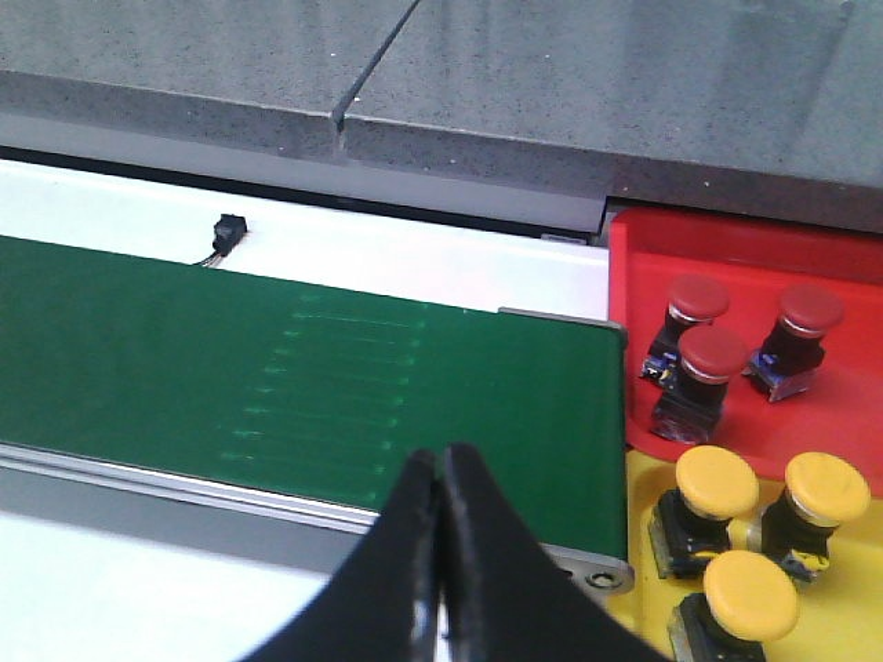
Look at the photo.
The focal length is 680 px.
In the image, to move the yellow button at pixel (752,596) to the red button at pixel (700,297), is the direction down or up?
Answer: Up
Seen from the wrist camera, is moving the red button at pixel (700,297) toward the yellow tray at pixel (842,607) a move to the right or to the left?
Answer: Right
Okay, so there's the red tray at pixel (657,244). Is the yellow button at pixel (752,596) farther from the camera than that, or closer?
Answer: Closer
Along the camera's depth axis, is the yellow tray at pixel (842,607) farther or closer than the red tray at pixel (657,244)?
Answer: Closer
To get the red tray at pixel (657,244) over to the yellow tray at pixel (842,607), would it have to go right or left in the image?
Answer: Right
